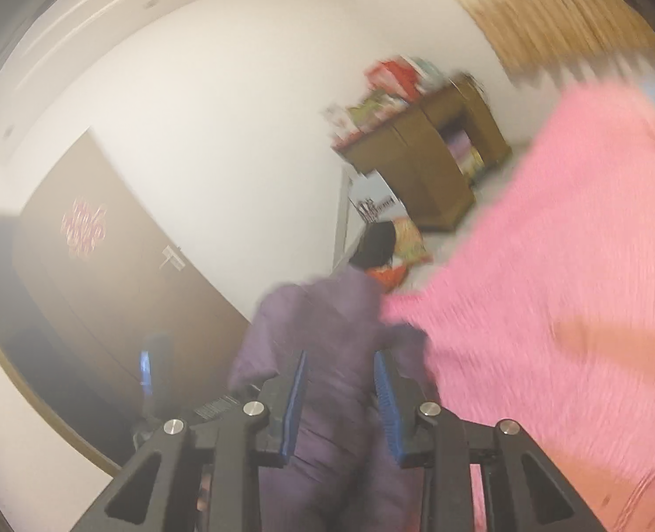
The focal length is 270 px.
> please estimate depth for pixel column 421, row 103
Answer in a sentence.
The estimated depth of pixel column 421, row 103 from the camera is 126 centimetres.
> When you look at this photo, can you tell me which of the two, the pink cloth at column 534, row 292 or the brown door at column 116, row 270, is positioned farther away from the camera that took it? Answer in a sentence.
Between the pink cloth at column 534, row 292 and the brown door at column 116, row 270, the object deeper in the scene is the brown door.
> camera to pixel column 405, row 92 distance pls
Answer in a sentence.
The distance from the camera to pixel column 405, row 92 comes out to 152 centimetres.
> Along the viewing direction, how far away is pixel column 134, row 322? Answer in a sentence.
Along the camera's viewing axis, pixel column 134, row 322 is 118 centimetres out.
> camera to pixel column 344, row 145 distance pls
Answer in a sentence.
The depth of pixel column 344, row 145 is 154 centimetres.
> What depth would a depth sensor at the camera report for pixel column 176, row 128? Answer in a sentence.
The camera is separated from pixel column 176, row 128 by 125 centimetres.
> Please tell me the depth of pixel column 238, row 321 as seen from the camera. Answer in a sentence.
Measured from the camera, pixel column 238, row 321 is 140 centimetres away.
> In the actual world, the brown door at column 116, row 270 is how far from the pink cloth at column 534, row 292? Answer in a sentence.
In the real scene, the brown door at column 116, row 270 and the pink cloth at column 534, row 292 are separated by 165 centimetres, point to point.
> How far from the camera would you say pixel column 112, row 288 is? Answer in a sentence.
In this image, the depth of pixel column 112, row 288 is roughly 114 centimetres.
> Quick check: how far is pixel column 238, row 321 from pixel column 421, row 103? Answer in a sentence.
The segment joining pixel column 238, row 321 and pixel column 421, row 103 has a length of 160 centimetres.
